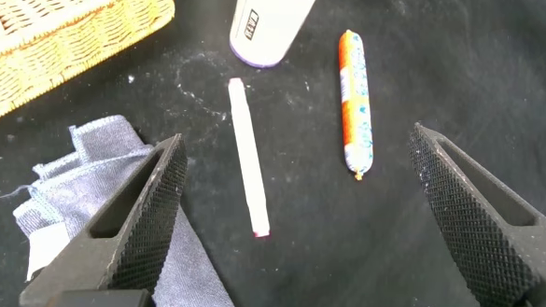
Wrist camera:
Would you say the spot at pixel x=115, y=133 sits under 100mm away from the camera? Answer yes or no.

no

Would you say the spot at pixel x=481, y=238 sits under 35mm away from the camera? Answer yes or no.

no

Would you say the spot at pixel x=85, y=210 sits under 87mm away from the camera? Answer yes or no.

no

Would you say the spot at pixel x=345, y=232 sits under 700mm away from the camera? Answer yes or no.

yes

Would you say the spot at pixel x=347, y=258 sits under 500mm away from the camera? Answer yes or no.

yes

